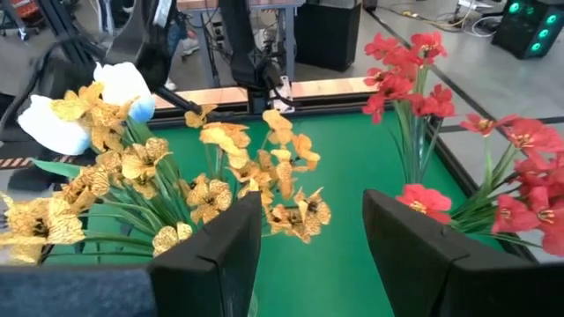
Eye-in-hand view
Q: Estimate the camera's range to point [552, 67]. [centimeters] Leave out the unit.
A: 254.6
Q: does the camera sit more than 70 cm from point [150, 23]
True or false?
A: false
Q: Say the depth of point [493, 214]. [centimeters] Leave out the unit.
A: 22.6
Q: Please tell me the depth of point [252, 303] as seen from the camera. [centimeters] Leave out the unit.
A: 38.2
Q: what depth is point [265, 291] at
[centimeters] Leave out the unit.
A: 40.4
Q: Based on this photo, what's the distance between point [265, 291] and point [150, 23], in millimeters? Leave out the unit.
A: 395
